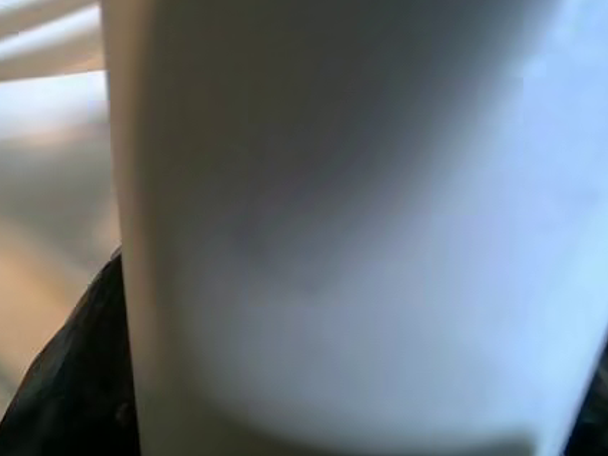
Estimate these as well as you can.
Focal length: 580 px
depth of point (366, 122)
Looks like 4.7 centimeters.
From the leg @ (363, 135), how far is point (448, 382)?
Somewhere around 2.4 centimeters.
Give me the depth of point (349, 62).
4.5 centimeters, roughly.
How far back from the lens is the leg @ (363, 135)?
Around 4.7 centimeters.
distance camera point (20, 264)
The camera is 19.3 centimeters from point (20, 264).
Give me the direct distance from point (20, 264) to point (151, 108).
They're about 16.6 centimeters apart.
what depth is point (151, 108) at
About 5.1 centimeters from the camera.
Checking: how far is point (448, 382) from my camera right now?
5.4 centimeters or so.
